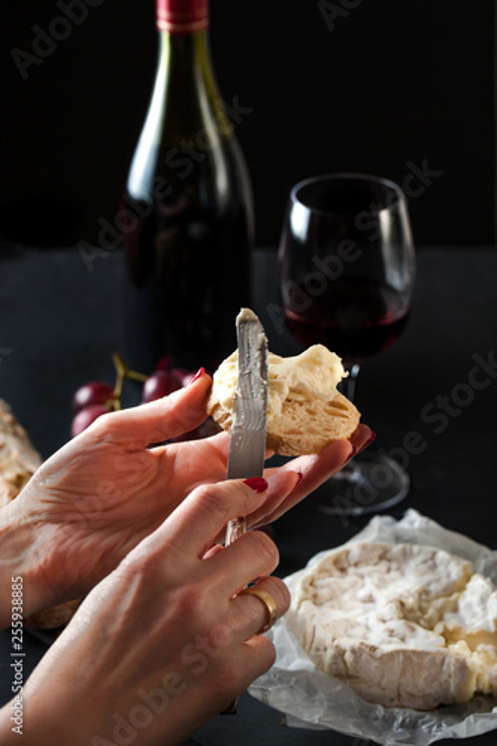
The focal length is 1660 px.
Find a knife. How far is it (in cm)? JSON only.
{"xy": [247, 408], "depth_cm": 77.0}
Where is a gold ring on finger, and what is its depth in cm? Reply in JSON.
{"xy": [266, 603], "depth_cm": 75.4}
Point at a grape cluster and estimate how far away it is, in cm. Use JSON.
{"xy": [151, 391], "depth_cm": 103.1}
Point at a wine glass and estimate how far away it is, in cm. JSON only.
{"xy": [348, 302], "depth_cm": 98.7}
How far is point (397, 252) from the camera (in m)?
0.991
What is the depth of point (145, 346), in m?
1.106
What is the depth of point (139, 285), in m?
1.091
